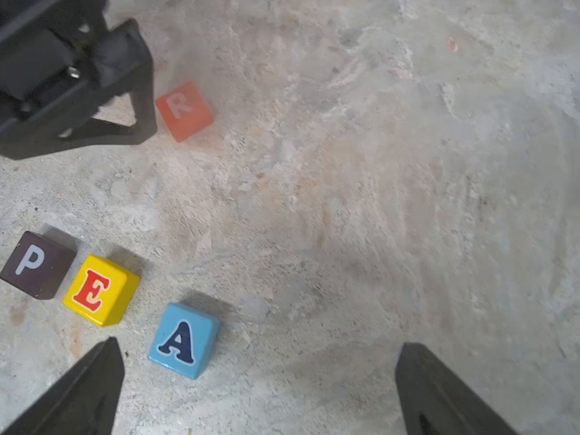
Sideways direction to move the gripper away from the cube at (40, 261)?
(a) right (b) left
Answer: (a) right
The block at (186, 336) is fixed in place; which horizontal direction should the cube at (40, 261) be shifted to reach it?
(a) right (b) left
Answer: (a) right
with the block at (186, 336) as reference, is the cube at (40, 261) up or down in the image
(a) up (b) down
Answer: (a) up
